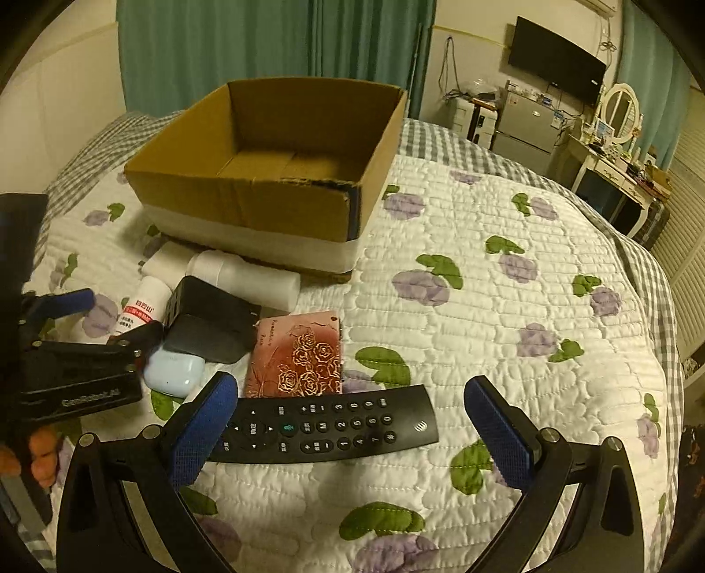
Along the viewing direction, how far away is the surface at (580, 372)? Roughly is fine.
Around 15 centimetres

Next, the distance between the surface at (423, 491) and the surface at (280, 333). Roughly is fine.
Around 15 centimetres

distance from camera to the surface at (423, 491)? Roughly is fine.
Around 13 centimetres

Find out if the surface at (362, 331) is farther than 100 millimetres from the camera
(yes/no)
Yes

